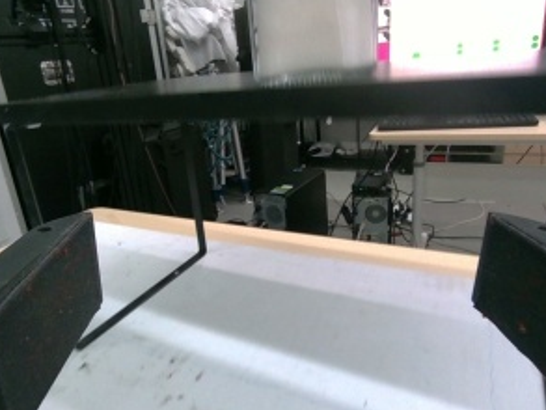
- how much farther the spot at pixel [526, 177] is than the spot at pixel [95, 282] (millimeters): 1353
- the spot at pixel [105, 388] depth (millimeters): 308
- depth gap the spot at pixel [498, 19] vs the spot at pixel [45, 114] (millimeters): 1009
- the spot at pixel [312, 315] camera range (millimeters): 376
